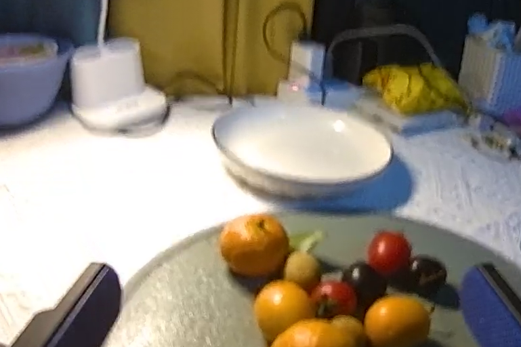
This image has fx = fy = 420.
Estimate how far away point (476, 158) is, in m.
0.474
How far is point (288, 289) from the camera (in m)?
0.214
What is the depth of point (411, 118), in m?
0.515
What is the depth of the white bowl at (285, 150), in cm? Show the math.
Actual size ≈ 17.0 cm
Edges: (217, 146), (391, 156)
Apparent size = √((391 − 217)² + (156 − 146)²) = 174 px
Distance = focal length × actual size / apparent size = 420 × 17.0 / 174 = 41.0 cm
